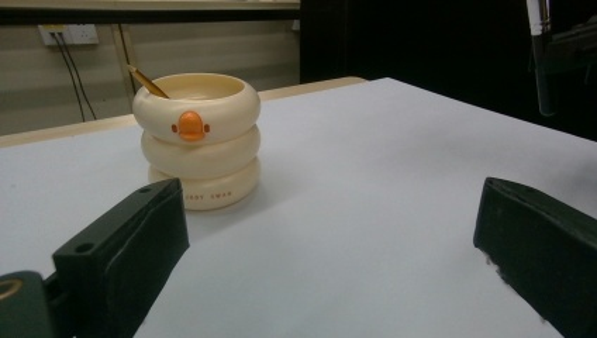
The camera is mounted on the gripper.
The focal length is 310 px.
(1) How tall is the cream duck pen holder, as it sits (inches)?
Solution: 3.9
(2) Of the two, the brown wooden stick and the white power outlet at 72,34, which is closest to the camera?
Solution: brown wooden stick
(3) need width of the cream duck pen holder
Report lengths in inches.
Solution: 3.8
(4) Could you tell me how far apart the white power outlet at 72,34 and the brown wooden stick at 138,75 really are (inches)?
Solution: 49.0
